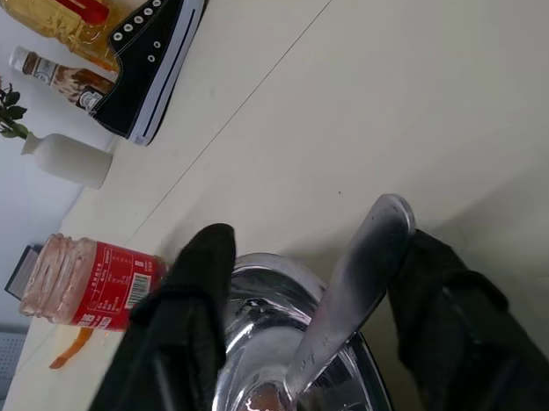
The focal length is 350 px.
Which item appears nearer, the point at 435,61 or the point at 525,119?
the point at 525,119

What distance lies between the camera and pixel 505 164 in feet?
0.33

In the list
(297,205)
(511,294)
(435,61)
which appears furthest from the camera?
(297,205)

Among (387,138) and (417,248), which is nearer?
(417,248)

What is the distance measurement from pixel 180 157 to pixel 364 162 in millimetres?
233

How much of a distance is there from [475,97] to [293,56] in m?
0.14

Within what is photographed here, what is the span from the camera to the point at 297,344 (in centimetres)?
13.3

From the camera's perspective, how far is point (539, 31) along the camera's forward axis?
0.346 ft

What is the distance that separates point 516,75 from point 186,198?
23.7 cm

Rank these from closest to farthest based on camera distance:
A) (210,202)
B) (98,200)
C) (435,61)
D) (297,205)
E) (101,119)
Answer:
(435,61), (297,205), (210,202), (101,119), (98,200)

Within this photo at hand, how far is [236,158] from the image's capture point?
0.788 ft

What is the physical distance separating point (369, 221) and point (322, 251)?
0.07 meters

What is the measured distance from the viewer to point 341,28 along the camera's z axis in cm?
19.2

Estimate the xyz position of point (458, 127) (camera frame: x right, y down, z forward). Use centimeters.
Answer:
(6.2, -2.6, 11.5)

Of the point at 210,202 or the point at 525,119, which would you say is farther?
the point at 210,202

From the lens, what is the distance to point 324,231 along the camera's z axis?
0.15 m

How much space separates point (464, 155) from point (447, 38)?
0.05m

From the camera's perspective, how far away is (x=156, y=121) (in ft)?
1.45

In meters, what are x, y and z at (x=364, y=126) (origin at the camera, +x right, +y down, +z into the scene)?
(0.039, -0.035, 0.151)

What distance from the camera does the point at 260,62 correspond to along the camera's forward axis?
0.26m

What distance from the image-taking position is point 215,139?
0.28 metres

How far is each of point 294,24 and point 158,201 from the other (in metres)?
0.21

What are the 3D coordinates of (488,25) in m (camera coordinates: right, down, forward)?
(0.075, -0.063, 0.120)
